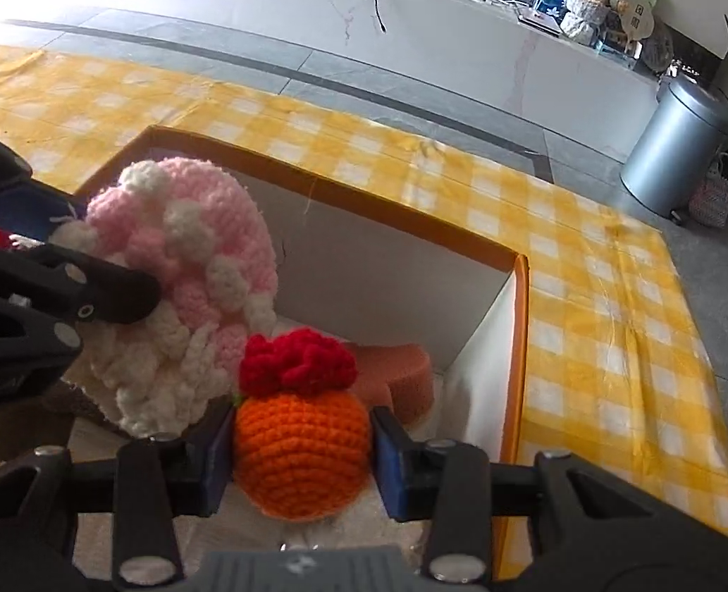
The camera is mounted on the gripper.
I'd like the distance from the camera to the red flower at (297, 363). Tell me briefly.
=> 4.8 inches from the camera.
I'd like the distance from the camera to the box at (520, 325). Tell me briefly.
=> 9.2 inches from the camera.
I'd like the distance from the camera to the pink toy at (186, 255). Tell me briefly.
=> 6.4 inches from the camera.
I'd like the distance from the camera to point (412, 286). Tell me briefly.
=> 11.4 inches from the camera.
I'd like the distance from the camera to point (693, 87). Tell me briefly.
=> 49.6 inches from the camera.
